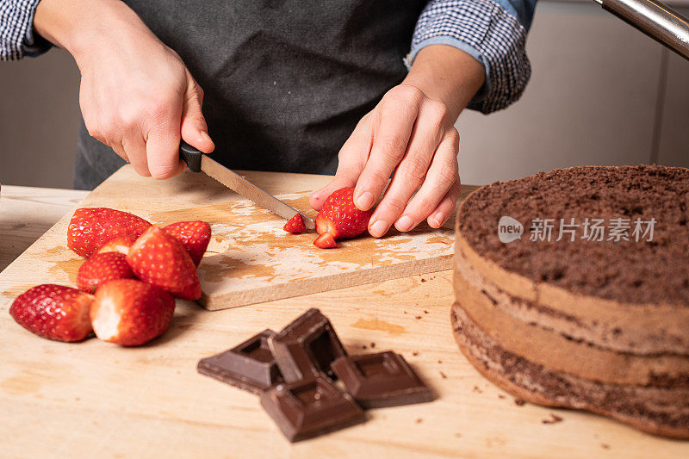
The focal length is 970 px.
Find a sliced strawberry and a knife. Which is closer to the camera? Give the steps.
Sliced strawberry: at (131, 312), depth ≈ 51.1 cm
Knife: at (238, 183), depth ≈ 68.3 cm
Comparison: 51.1 < 68.3
Answer: sliced strawberry
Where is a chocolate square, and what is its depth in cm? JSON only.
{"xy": [310, 408], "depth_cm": 46.9}
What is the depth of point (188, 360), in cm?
51.8
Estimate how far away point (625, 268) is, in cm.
47.3
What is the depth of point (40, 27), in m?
0.714
